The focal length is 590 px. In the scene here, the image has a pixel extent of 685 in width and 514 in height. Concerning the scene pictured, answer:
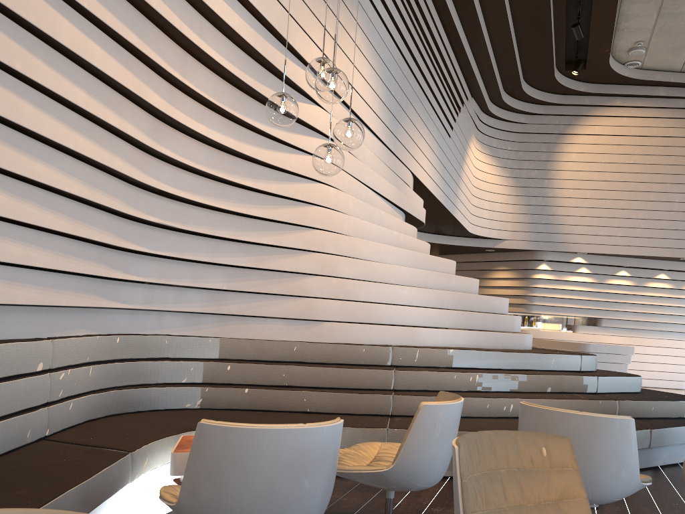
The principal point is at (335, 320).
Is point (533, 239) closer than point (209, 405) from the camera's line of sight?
No

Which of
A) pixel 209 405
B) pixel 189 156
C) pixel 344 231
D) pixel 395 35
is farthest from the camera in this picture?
pixel 395 35

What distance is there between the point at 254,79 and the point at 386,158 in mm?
2549

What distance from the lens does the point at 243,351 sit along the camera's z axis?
4.50m

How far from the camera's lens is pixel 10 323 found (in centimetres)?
284

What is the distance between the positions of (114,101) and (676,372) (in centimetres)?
1352

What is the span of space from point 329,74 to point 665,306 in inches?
482

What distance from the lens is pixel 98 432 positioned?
3367mm

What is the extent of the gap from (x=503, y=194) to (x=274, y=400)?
29.6 feet

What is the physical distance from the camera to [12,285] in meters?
2.65

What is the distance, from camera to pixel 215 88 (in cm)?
350

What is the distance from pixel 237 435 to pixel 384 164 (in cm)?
454

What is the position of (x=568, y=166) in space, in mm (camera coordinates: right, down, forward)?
(4660, -3085, 11781)

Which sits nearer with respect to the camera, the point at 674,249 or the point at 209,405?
the point at 209,405

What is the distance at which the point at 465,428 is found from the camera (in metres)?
4.33

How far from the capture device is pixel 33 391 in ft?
9.73

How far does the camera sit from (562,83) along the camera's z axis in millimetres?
11148

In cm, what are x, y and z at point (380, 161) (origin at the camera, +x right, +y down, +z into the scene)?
(45, -158, 585)

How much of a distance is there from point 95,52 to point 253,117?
1.39 metres

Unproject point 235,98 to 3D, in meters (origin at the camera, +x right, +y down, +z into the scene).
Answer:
(-0.63, -1.40, 3.70)

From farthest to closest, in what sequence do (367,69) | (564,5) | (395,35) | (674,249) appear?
(674,249), (564,5), (395,35), (367,69)

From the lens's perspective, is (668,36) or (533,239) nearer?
(668,36)

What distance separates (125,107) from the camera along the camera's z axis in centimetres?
297
